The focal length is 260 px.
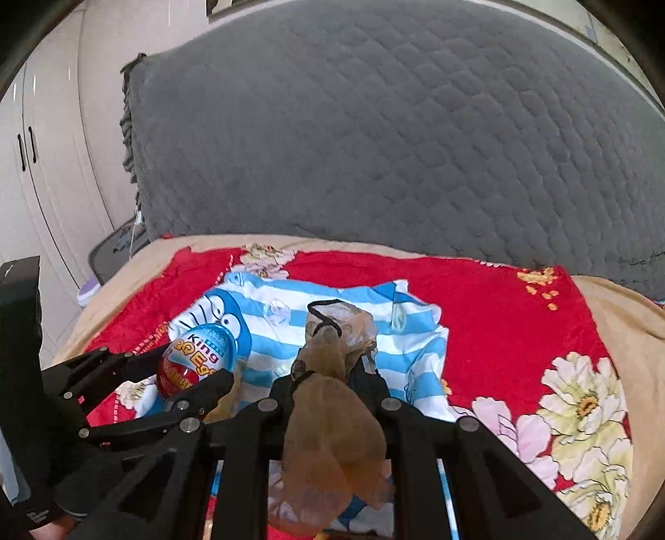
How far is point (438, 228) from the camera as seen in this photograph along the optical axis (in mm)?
446

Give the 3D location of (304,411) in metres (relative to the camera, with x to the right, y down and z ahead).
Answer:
(-0.008, 0.036, 0.070)

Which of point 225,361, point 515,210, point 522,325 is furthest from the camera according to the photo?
point 515,210

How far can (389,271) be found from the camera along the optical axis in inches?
15.44

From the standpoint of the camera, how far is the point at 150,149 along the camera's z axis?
0.48m

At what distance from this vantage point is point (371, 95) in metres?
0.35

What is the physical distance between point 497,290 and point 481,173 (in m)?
0.22

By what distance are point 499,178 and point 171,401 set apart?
1.763ft

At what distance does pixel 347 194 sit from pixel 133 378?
443 mm

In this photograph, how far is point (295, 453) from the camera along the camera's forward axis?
6.1cm

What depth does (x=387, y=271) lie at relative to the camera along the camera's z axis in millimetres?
393

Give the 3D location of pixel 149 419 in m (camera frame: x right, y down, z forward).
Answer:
(-0.092, 0.065, 0.092)

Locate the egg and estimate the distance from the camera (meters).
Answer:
(195, 357), 0.144 meters

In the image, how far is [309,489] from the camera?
0.06 meters

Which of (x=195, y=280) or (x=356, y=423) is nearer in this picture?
(x=356, y=423)

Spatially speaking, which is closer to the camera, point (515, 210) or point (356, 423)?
point (356, 423)

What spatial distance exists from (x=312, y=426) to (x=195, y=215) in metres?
0.65

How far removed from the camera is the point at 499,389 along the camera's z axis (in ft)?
0.72

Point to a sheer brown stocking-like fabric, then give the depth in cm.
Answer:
(333, 436), 6.3 cm
